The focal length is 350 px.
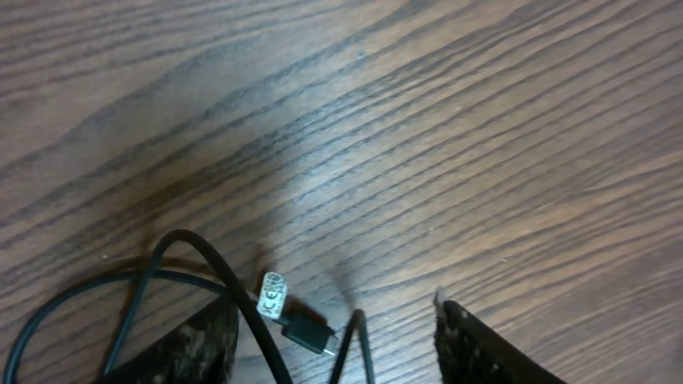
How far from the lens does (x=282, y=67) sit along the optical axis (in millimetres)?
146

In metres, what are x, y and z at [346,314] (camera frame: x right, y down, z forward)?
(0.002, 0.057, 0.162)

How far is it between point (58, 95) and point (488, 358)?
16.2cm

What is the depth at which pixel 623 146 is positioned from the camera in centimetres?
19.2

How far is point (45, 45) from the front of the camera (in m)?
0.13

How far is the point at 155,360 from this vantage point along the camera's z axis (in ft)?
0.20

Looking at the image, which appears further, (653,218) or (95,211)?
(653,218)

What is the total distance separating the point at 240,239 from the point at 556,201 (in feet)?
0.54

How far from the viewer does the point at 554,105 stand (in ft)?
0.59

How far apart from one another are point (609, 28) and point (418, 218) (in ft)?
0.48

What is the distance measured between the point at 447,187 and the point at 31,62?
0.577 ft

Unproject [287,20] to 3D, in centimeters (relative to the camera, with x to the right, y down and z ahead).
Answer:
(-2.3, -7.2, 14.4)

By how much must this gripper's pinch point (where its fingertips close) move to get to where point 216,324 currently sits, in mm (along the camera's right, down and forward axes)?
(-28, -4, -17)

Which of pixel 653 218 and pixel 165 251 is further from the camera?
pixel 653 218

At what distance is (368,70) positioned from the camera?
15.4 cm

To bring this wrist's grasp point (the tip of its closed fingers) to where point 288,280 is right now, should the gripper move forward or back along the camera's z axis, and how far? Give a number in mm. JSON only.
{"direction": "forward", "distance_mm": 59}

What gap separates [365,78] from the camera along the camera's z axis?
0.506ft

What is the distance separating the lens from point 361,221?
16.0 cm

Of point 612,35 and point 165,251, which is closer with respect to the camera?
point 165,251

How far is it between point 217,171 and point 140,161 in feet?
0.10

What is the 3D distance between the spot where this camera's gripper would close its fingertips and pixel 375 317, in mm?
77

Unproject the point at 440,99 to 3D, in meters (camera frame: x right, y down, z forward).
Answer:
(0.046, -0.044, 0.163)

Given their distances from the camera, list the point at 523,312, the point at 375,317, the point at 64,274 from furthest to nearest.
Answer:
the point at 523,312
the point at 375,317
the point at 64,274

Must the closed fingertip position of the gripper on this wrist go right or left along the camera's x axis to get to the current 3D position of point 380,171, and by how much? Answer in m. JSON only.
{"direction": "right", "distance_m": 0.018}

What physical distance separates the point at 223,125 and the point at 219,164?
0.054ft

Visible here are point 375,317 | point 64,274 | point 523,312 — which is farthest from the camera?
point 523,312

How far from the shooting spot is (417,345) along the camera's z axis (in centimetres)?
17.3
